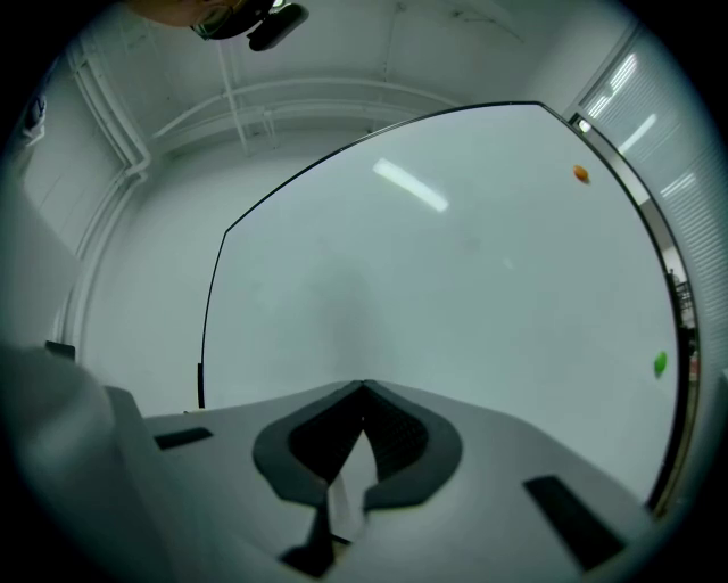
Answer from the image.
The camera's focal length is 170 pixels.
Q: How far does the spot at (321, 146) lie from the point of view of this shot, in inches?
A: About 54.7 inches.
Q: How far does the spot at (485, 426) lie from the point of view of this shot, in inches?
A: About 5.4 inches.
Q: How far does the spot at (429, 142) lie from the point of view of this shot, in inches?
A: About 10.4 inches.
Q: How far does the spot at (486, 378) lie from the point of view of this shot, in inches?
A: About 6.0 inches.
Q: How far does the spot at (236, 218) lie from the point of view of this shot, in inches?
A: About 40.2 inches.
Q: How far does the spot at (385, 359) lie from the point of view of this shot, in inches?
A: About 8.1 inches.
